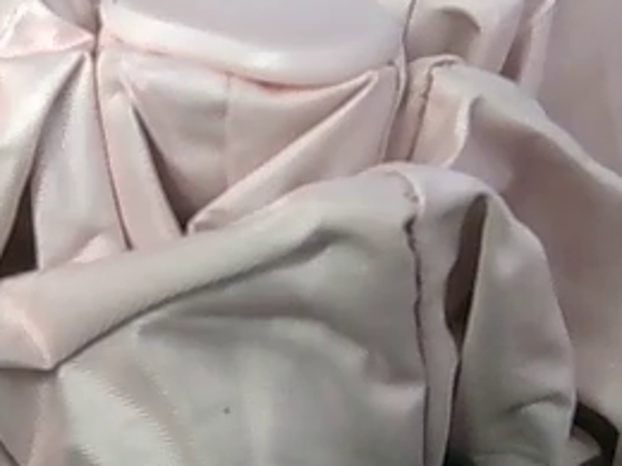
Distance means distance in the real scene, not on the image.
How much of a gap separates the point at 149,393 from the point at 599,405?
0.157 ft

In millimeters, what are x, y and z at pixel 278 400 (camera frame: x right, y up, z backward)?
(-3, -13, -71)

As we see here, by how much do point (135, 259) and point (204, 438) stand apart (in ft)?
0.049

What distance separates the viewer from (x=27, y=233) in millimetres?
81

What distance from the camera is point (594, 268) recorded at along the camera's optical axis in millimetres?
96

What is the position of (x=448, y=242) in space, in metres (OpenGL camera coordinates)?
(0.011, -0.001, -0.079)

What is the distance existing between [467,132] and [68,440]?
45 millimetres

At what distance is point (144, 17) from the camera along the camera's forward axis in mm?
85

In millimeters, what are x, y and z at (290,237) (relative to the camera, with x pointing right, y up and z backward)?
(-2, 0, -72)

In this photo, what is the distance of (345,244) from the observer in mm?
72

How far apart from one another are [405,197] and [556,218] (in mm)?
24

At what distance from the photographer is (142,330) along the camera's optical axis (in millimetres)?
71

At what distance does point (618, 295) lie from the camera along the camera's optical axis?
96mm

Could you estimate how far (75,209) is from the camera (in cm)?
8.1

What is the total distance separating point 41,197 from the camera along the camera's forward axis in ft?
0.267

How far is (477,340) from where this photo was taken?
0.083m

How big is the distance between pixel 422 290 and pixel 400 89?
21 millimetres

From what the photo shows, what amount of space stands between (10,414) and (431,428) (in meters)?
0.035
